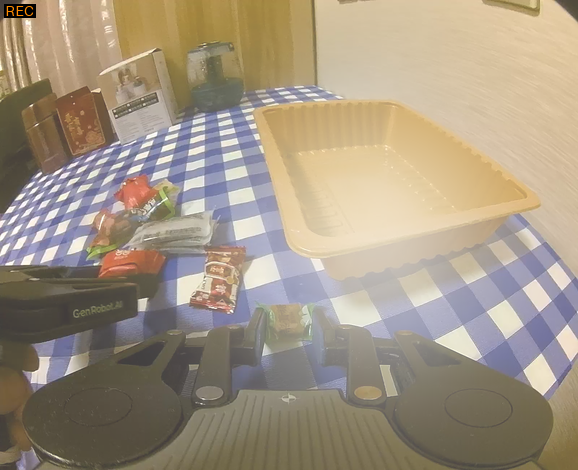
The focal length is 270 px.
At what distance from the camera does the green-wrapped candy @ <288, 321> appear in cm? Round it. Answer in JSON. {"answer_cm": 15}
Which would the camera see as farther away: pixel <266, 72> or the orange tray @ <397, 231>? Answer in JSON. {"answer": "pixel <266, 72>"}
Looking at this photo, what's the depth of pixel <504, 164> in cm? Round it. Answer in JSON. {"answer_cm": 24}
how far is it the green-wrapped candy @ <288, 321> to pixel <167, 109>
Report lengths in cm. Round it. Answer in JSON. {"answer_cm": 55}
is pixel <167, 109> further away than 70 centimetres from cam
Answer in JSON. {"answer": false}
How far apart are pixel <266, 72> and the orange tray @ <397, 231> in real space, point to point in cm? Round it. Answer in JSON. {"answer_cm": 68}
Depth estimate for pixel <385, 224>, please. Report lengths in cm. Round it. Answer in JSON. {"answer_cm": 24}
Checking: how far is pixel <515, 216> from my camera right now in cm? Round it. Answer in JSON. {"answer_cm": 23}
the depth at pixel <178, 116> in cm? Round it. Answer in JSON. {"answer_cm": 56}
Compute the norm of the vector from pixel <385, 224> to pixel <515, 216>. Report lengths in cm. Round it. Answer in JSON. {"answer_cm": 18}
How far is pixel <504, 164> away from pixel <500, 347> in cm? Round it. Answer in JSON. {"answer_cm": 23}
